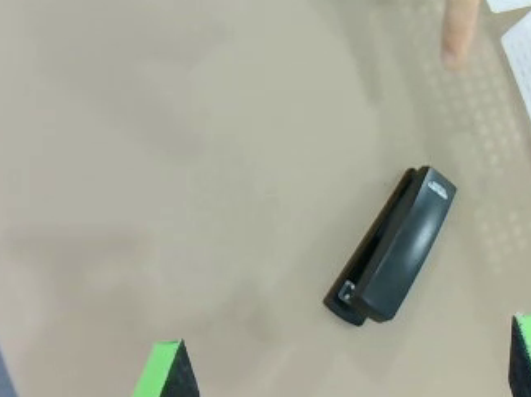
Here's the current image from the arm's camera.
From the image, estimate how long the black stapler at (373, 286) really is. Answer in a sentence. It's 4.7 inches long.
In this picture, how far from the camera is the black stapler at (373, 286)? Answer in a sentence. The camera is 14.3 inches from the black stapler at (373, 286).
